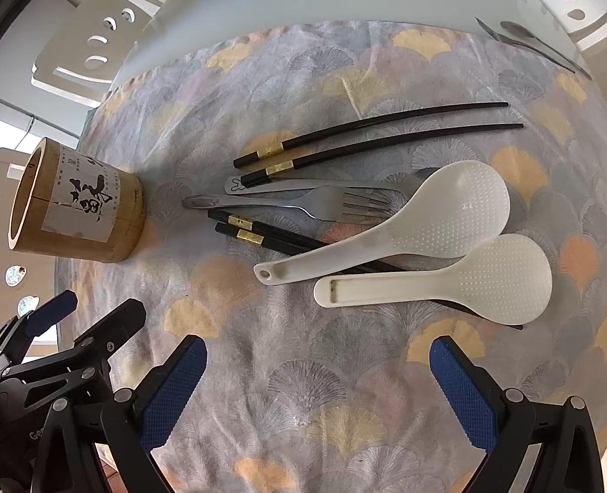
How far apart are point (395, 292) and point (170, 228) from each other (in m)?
0.170

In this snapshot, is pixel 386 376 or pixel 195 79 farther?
pixel 195 79

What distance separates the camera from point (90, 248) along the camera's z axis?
0.152m

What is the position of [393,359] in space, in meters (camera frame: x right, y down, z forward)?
(0.053, 0.067, 0.140)

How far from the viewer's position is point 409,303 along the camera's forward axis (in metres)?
0.144

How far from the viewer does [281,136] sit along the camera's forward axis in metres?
0.176

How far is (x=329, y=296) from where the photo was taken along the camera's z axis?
0.503 ft

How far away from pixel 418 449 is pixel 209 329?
0.556ft

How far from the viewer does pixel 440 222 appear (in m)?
0.140

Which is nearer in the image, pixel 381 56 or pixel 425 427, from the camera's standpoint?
pixel 425 427

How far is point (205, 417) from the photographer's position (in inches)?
6.43

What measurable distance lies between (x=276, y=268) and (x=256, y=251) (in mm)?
19

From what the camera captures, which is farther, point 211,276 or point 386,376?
point 211,276

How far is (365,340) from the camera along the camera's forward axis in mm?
146

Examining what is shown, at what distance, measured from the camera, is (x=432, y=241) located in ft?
0.466

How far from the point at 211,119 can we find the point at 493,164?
219 millimetres

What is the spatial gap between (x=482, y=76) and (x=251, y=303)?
0.255 m

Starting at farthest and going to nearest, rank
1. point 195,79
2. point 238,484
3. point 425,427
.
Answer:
point 195,79 > point 238,484 > point 425,427

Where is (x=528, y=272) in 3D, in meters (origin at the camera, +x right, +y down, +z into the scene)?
(0.144, 0.014, 0.124)

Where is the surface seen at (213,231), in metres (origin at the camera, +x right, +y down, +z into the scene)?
(-0.063, -0.011, 0.180)

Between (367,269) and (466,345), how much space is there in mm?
81

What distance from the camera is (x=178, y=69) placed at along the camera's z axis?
221 mm

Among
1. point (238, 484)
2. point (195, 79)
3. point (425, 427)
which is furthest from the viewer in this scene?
point (195, 79)
